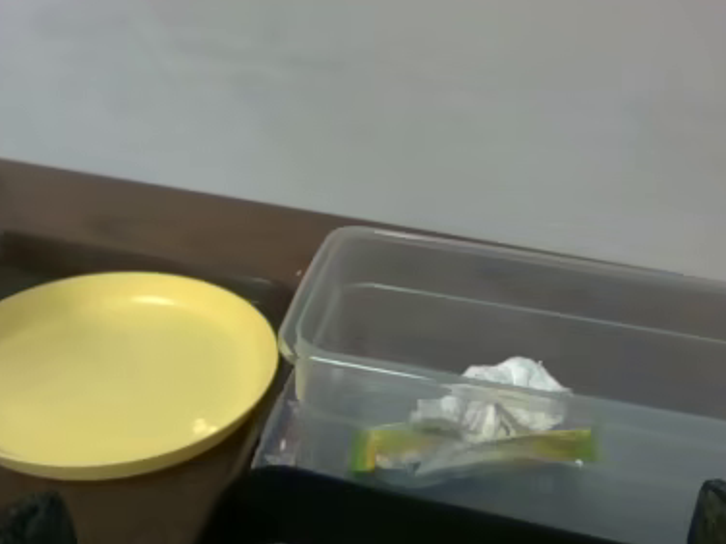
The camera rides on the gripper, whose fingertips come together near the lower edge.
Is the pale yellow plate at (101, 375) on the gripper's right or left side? left
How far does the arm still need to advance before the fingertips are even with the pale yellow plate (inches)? 9.7 in
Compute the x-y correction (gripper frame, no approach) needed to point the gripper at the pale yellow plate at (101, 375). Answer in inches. 6.3 in left, 4.5 in down
